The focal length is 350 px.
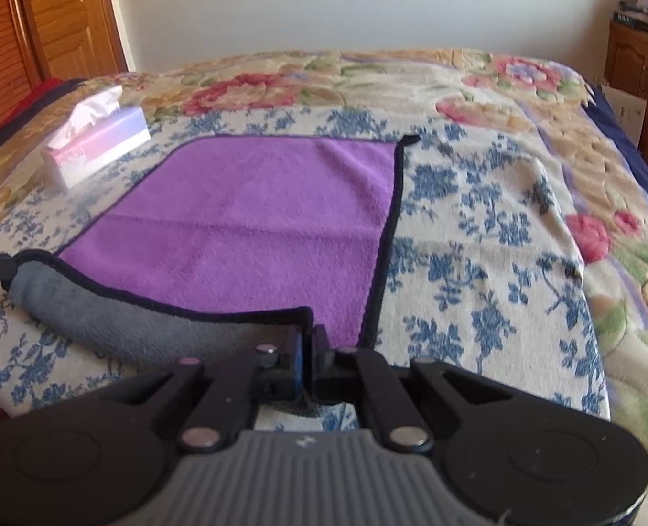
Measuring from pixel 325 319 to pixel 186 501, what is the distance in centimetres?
16.2

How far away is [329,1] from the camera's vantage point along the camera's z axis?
118.8 cm

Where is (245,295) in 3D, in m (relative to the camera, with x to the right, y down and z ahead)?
(-0.049, 0.021, 0.217)

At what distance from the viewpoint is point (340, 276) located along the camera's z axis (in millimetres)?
224

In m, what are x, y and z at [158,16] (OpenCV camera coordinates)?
(-0.825, -1.246, 1.322)

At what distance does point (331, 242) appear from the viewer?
247mm

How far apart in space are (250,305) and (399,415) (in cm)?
15.9

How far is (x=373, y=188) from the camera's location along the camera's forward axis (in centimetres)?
29.2

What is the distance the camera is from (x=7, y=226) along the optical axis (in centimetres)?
32.1

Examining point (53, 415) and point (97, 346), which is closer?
point (53, 415)

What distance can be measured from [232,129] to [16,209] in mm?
339

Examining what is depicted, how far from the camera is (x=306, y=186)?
1.010 feet

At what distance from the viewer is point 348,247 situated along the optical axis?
0.794 feet

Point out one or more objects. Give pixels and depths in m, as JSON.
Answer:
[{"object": "wooden door", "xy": [73, 8], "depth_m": 1.021}]

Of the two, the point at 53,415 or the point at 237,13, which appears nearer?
the point at 53,415

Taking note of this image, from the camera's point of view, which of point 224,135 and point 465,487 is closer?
point 465,487

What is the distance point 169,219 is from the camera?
0.284m

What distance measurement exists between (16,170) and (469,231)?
2.488ft
